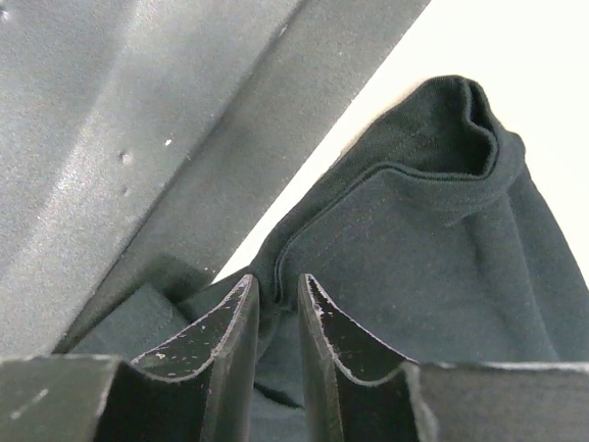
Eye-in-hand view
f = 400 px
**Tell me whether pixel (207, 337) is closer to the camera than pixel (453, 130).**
yes

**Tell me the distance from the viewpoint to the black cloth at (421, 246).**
6.6 inches

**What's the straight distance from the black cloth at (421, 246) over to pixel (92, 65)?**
5.3 inches

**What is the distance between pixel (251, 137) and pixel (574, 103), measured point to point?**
5.2 inches

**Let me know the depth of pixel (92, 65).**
4.3 inches

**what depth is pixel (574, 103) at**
6.4 inches

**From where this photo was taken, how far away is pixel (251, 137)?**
5.3 inches

